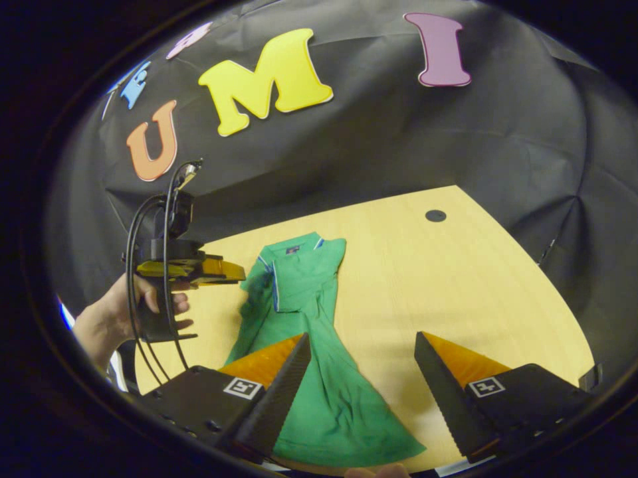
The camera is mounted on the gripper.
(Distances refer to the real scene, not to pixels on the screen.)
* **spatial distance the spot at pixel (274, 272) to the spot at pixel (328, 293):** 14.1 centimetres
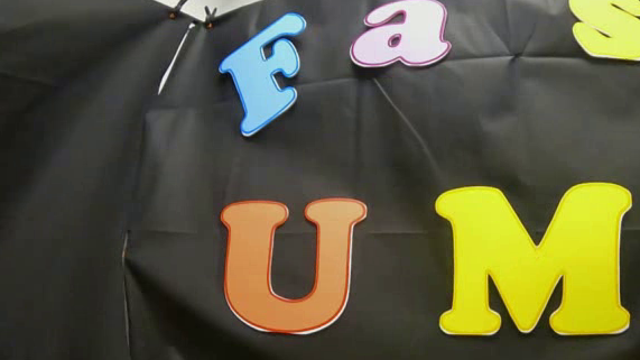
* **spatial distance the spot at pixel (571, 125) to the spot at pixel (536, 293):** 32.0 centimetres
